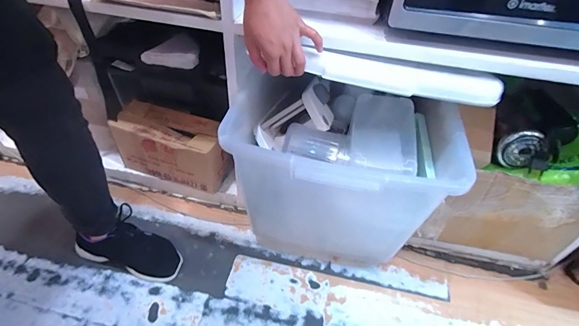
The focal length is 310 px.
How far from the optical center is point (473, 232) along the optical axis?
2.033ft

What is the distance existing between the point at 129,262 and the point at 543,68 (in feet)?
2.60

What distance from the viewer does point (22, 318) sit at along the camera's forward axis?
599 millimetres

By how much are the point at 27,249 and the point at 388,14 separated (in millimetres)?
861

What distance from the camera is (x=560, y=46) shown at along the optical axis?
423mm

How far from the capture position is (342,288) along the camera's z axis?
0.68m

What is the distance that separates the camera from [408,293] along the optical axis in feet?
2.24

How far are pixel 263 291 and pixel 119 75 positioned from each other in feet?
1.96

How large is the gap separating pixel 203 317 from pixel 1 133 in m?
0.77

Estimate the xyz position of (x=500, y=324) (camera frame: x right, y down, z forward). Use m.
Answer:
(0.432, 0.331, 0.644)

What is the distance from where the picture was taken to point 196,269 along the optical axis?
2.277 ft

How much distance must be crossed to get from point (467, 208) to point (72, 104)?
66.9cm

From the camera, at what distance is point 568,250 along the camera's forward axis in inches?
26.42

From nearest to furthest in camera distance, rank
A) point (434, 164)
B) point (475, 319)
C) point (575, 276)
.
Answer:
1. point (434, 164)
2. point (475, 319)
3. point (575, 276)

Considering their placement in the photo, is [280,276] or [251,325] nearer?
[251,325]

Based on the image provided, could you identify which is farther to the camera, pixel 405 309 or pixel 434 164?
pixel 405 309

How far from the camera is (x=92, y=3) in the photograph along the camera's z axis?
0.52 meters

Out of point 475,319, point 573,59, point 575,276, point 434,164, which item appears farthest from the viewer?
point 575,276

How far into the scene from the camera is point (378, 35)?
18.88 inches

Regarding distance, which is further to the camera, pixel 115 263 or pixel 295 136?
pixel 115 263

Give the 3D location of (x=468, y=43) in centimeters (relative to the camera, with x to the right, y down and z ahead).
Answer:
(25.4, -16.9, 44.5)

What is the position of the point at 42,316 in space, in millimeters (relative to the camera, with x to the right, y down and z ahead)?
(-474, 294, 603)

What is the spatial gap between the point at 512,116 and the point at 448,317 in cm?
43.2
